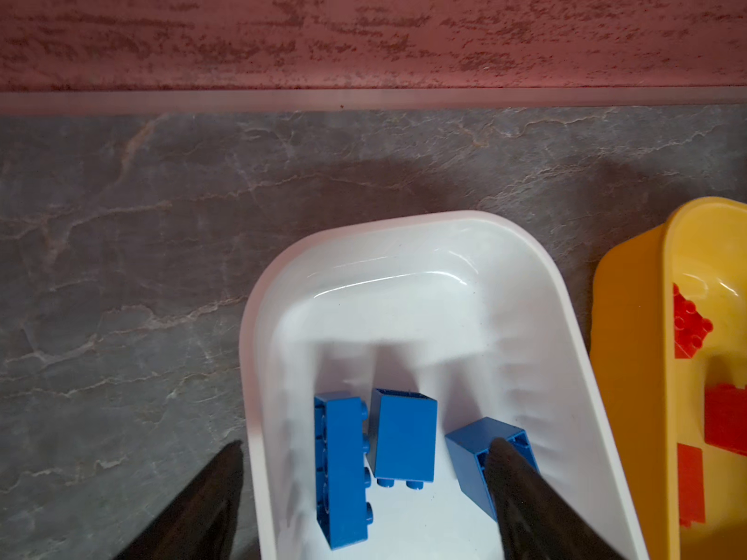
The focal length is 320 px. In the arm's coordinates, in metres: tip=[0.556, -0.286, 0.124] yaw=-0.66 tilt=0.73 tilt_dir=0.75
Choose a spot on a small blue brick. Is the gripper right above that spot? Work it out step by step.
Small blue brick: at (339, 411)
Where the gripper would land: (341, 420)
Gap right in the image ≈ -0.002 m
Gap up in the image ≈ 0.004 m
Image right, in the arm's axes = (cos(yaw), sin(yaw)) = (cos(-0.66), sin(-0.66)) = (0.790, -0.613)
Image up, in the arm's axes = (-sin(yaw), cos(yaw)) = (0.613, 0.790)
Move = gap right * image right + gap up * image up = -0.002 * (0.790, -0.613) + 0.004 * (0.613, 0.790) = (0.001, 0.004) m
Goal = tip + move = (0.556, -0.286) + (0.001, 0.004) = (0.557, -0.282) m
Distance to move = sqrt(0.001^2 + 0.004^2) = 0.004 m
Lined up (within 0.02 m)? 0.004 < 0.02, so yes
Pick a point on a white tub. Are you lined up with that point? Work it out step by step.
White tub: at (429, 304)
Where the gripper would land: (341, 420)
Gap right in the image ≈ 0.061 m
Gap up in the image ≈ 0.063 m
Image right, in the arm's axes = (cos(yaw), sin(yaw)) = (cos(-0.66), sin(-0.66)) = (0.790, -0.613)
Image up, in the arm's axes = (-sin(yaw), cos(yaw)) = (0.613, 0.790)
Move = gap right * image right + gap up * image up = 0.061 * (0.790, -0.613) + 0.063 * (0.613, 0.790) = (0.087, 0.012) m
Goal = tip + move = (0.556, -0.286) + (0.087, 0.012) = (0.643, -0.274) m
Distance to move = sqrt(0.087^2 + 0.012^2) = 0.088 m
Lined up (within 0.02 m)? 0.088 >= 0.02, so no
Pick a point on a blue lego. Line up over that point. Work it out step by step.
Blue lego: at (404, 413)
Where the gripper would land: (341, 420)
Gap right in the image ≈ 0.034 m
Gap up in the image ≈ 0.002 m
Image right, in the arm's axes = (cos(yaw), sin(yaw)) = (cos(-0.66), sin(-0.66)) = (0.790, -0.613)
Image up, in the arm's axes = (-sin(yaw), cos(yaw)) = (0.613, 0.790)
Move = gap right * image right + gap up * image up = 0.034 * (0.790, -0.613) + 0.002 * (0.613, 0.790) = (0.028, -0.019) m
Goal = tip + move = (0.556, -0.286) + (0.028, -0.019) = (0.584, -0.305) m
Distance to move = sqrt(0.028^2 + (-0.019)^2) = 0.034 m
Lined up already (within 0.02 m)? 0.034 >= 0.02, so no
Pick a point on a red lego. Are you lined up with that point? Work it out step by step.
Red lego: at (691, 477)
Where the gripper would land: (341, 420)
Gap right in the image ≈ 0.209 m
Gap up in the image ≈ -0.036 m
Image right, in the arm's axes = (cos(yaw), sin(yaw)) = (cos(-0.66), sin(-0.66)) = (0.790, -0.613)
Image up, in the arm's axes = (-sin(yaw), cos(yaw)) = (0.613, 0.790)
Move = gap right * image right + gap up * image up = 0.209 * (0.790, -0.613) + (-0.036) * (0.613, 0.790) = (0.143, -0.157) m
Goal = tip + move = (0.556, -0.286) + (0.143, -0.157) = (0.699, -0.443) m
Distance to move = sqrt(0.143^2 + (-0.157)^2) = 0.212 m
Lined up (within 0.02 m)? 0.212 >= 0.02, so no
